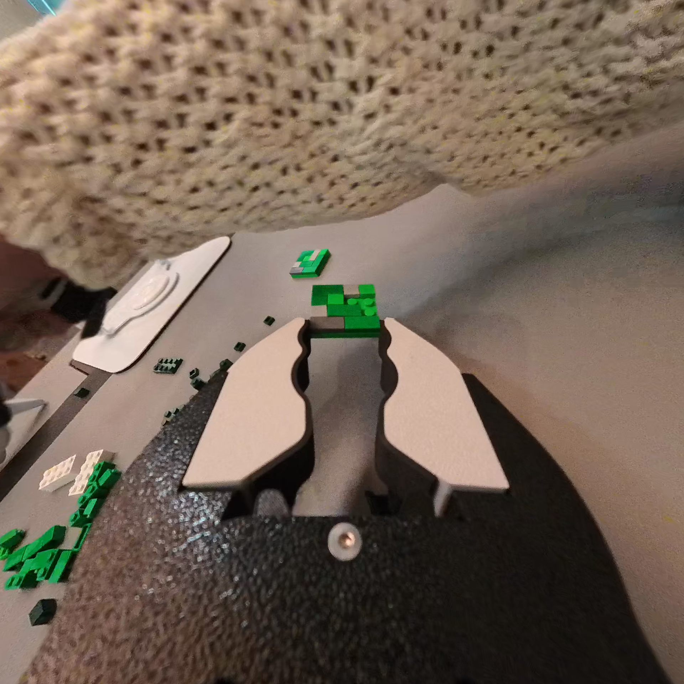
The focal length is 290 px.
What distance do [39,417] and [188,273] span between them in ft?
0.768

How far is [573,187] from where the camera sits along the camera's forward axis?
0.208 m

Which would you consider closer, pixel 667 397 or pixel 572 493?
pixel 572 493

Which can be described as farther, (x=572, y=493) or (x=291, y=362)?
(x=291, y=362)

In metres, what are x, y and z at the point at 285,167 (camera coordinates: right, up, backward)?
(-0.024, 0.074, -0.123)

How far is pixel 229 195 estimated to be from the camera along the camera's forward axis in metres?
0.121

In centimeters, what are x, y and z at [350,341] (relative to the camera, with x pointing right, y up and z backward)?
(0.6, 0.0, -21.0)

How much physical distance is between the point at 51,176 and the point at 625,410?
0.246 m

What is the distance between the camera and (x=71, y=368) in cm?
37.0

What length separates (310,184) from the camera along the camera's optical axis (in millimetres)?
122

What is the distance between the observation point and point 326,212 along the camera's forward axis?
0.443 ft

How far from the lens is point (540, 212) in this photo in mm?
206

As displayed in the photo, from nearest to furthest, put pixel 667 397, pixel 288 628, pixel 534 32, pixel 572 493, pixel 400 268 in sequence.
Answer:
pixel 288 628
pixel 572 493
pixel 534 32
pixel 667 397
pixel 400 268

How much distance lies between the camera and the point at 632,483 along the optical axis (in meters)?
0.109

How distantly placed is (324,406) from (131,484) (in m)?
0.128

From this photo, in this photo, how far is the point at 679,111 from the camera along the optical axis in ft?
0.383

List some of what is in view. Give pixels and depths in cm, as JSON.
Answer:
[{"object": "cream knit sleeve", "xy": [296, 112], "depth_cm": 10.2}]
